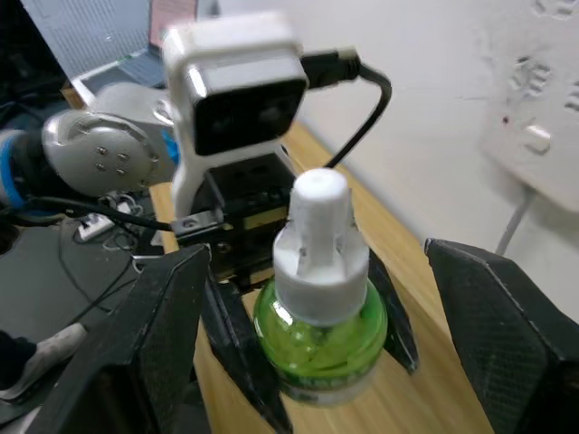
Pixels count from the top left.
**Question:** Depth comparison between the white cap at (321,235) and the spot at (201,60): which is farther?
**Answer:** the spot at (201,60)

**Question:** Please report the distance between the lens and the spot at (563,104). Give it in centimetres.
**Answer:** ~20.5 cm

**Question:** The spot at (274,186) or the spot at (512,332): which one is nearer the camera?
**Answer:** the spot at (512,332)

**Question:** Checking: how far is the spot at (448,292) from my camera right now in centimetres?
**Answer:** ~9.3 cm

**Question:** From where this photo was taken, how far away is the spot at (512,55) in centimetres?
**Answer:** ~22.5 cm

